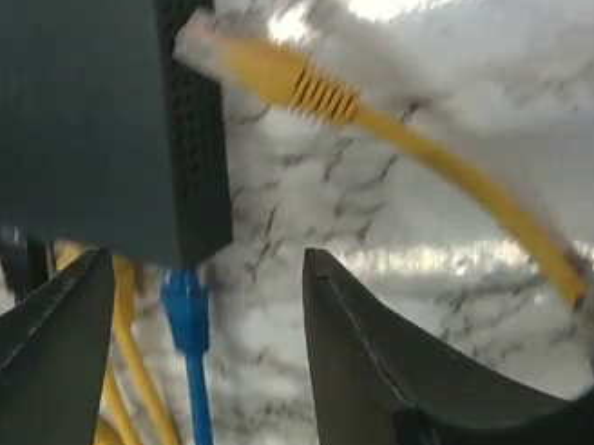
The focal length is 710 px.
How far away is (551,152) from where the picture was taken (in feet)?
0.531

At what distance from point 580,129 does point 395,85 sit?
0.141 ft

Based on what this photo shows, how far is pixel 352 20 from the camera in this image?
0.574ft

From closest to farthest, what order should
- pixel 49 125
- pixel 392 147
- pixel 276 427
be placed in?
pixel 392 147
pixel 49 125
pixel 276 427

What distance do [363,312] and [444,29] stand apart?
0.085 metres

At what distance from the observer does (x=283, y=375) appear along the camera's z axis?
22.9 cm

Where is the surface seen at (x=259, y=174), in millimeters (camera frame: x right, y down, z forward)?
(-11, -14, 206)

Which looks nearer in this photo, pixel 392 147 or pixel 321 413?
pixel 321 413

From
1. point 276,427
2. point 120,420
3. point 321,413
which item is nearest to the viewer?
point 321,413

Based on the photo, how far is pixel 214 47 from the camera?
163 mm

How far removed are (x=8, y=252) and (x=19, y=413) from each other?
0.190 metres

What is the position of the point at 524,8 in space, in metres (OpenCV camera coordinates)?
(0.049, -0.046, 0.154)

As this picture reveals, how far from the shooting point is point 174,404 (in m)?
0.263

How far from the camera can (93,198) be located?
20.9 centimetres

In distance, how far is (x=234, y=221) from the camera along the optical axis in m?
0.218

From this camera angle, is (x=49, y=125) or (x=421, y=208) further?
(x=49, y=125)

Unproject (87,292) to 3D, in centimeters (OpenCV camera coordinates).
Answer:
(-3.7, 1.2, 12.2)

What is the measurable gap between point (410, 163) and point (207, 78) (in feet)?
0.198

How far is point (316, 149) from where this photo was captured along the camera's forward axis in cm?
19.3

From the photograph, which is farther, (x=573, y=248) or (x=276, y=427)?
(x=276, y=427)

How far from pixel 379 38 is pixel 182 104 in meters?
0.054

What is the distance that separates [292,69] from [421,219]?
5.2cm

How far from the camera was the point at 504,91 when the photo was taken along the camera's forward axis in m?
0.162
